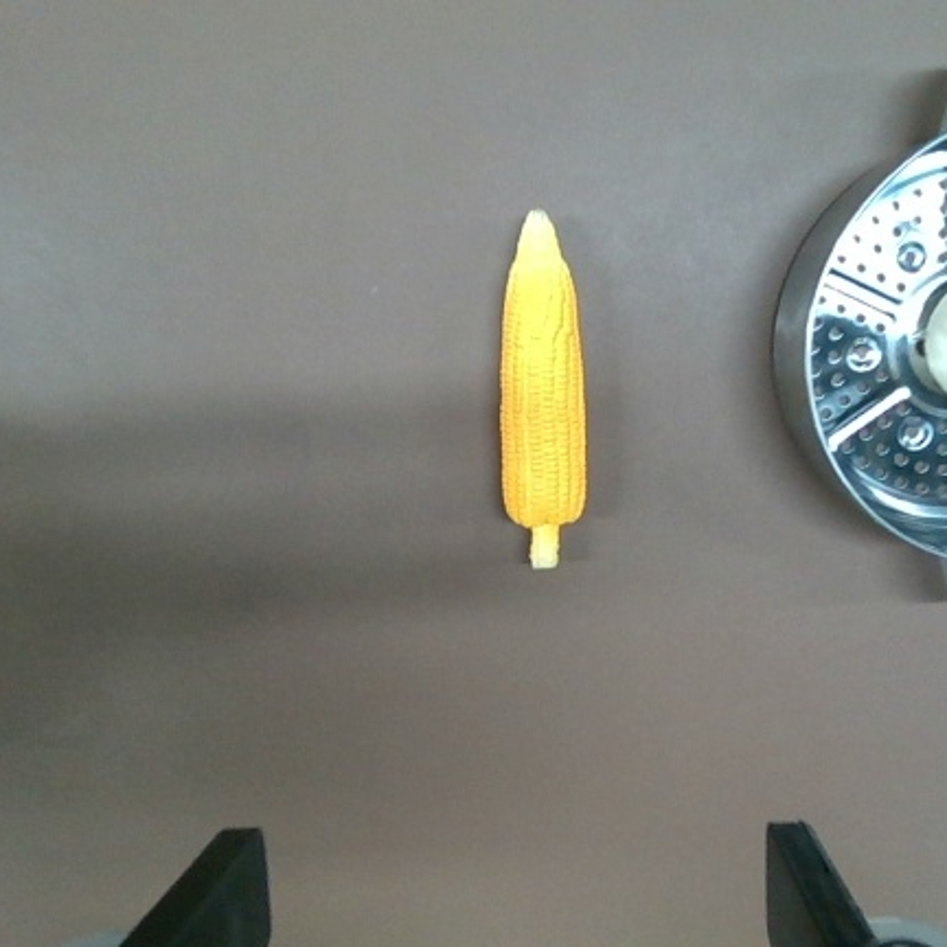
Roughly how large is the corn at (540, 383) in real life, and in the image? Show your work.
True size ≈ 21.0 cm
Opposite edges: (535, 211), (547, 566)
Size in the image = √((547 − 535)² + (566 − 211)²) = 355 px
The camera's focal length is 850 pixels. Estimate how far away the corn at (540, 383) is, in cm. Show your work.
Depth = focal length × true size / size in the image = 850 × 21.0 / 355 = 50.3 cm
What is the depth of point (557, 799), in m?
0.599
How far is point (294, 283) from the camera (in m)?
0.508
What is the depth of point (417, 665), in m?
0.573
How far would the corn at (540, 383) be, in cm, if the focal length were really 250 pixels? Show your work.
Depth = focal length × true size / size in the image = 250 × 21.0 / 355 = 14.8 cm
